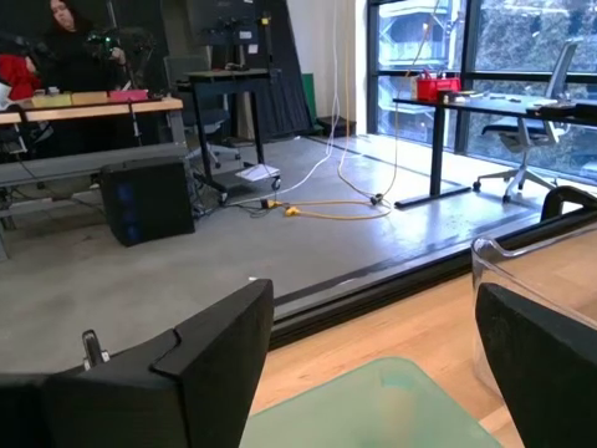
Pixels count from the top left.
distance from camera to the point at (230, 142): 405 cm
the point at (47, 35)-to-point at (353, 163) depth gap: 164 cm
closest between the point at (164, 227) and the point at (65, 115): the point at (65, 115)
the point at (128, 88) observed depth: 268 cm
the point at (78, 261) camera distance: 248 cm
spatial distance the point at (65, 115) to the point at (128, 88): 53 cm
